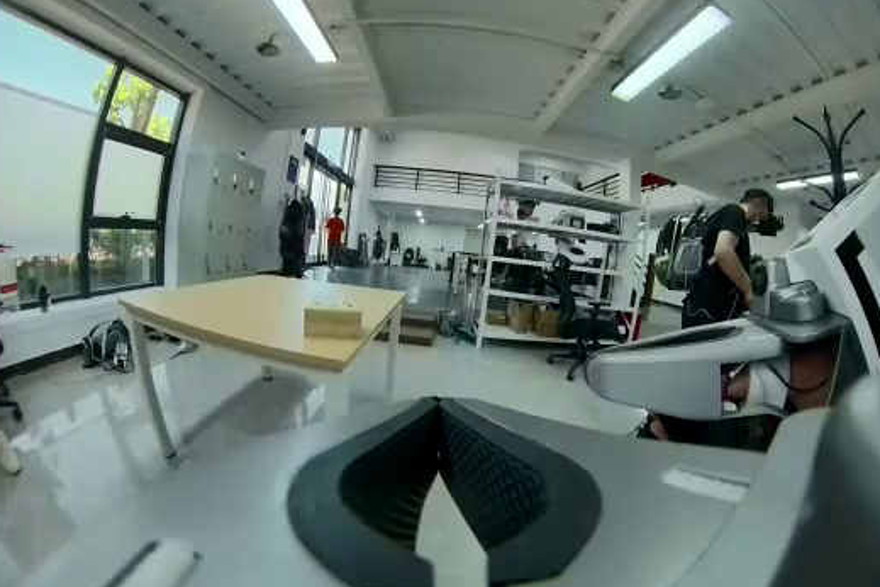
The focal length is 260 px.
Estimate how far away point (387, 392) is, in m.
1.51
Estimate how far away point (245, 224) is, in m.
2.48
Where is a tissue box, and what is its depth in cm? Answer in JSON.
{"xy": [333, 321], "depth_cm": 66.0}
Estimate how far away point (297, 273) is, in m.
3.54
